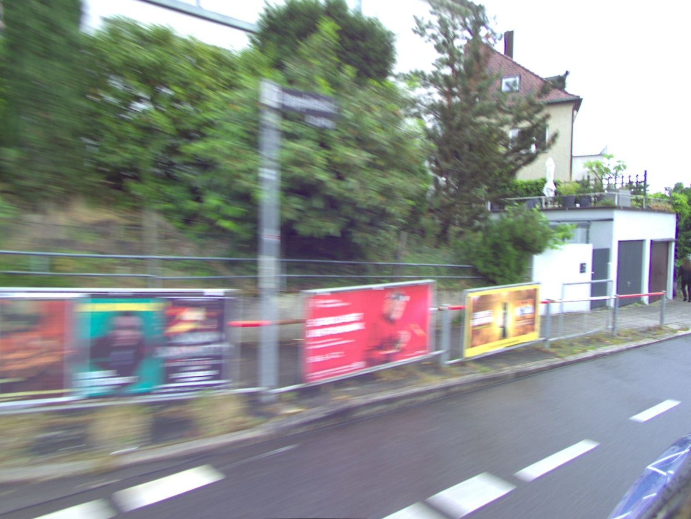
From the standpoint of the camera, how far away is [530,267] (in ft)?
34.4

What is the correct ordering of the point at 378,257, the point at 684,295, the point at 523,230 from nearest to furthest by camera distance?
the point at 378,257, the point at 523,230, the point at 684,295

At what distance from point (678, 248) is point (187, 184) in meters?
18.5

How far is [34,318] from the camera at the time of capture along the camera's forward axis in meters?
3.10

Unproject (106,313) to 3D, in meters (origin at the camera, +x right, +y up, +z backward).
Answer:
(-1.92, -0.41, -3.32)

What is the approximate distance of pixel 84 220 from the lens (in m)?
5.81

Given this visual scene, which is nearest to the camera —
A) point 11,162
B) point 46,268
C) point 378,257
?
point 46,268

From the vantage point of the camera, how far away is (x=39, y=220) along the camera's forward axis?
5.63 m

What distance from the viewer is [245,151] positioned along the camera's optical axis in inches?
219

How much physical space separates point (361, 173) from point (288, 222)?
1.28m

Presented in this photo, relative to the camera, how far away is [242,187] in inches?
217

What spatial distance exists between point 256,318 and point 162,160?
3.56 metres

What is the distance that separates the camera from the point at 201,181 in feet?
22.5

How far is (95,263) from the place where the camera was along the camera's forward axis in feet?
17.0

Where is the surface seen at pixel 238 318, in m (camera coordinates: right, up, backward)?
(-1.47, -0.77, -5.77)

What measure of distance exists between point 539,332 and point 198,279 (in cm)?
636

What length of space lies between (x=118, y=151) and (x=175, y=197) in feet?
3.69

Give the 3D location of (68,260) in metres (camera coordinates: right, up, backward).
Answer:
(-3.41, -0.01, -5.05)

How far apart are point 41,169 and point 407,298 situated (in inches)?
201

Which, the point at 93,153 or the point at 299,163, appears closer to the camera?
the point at 299,163

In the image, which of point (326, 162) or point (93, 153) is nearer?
point (326, 162)

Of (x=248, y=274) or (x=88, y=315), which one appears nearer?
(x=88, y=315)

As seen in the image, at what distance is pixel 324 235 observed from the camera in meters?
6.94
